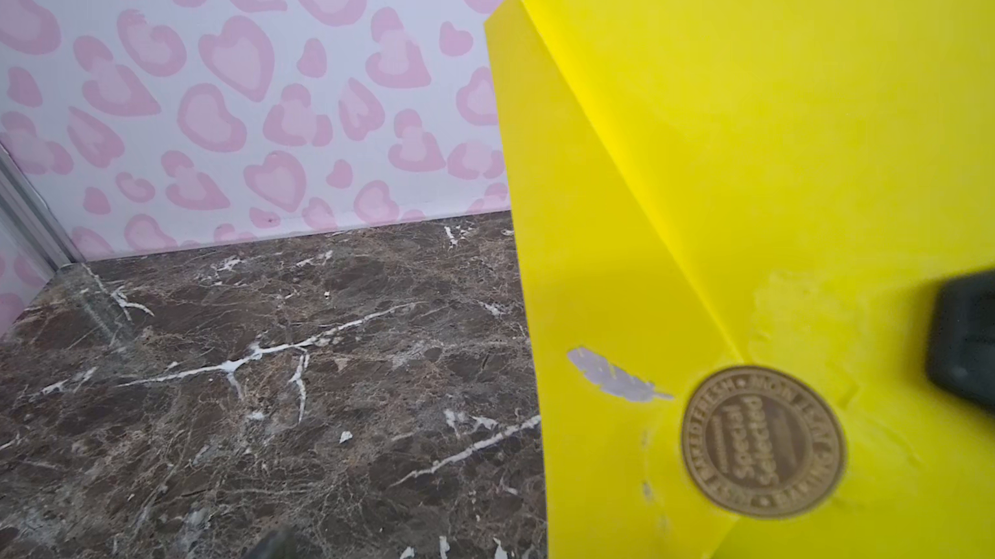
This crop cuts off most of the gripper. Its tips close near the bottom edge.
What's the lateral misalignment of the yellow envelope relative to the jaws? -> 1.9 in to the right
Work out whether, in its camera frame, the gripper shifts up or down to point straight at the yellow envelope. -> Up
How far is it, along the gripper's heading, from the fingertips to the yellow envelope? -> 0.2 in
